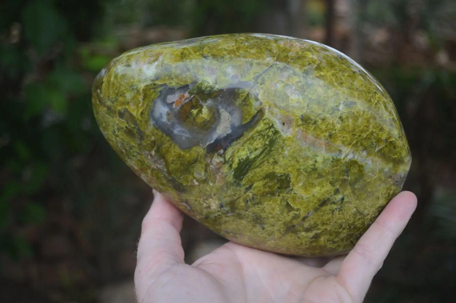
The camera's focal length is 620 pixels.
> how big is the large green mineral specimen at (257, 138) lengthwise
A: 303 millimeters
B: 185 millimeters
B
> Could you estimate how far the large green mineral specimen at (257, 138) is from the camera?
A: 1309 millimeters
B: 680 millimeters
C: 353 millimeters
C
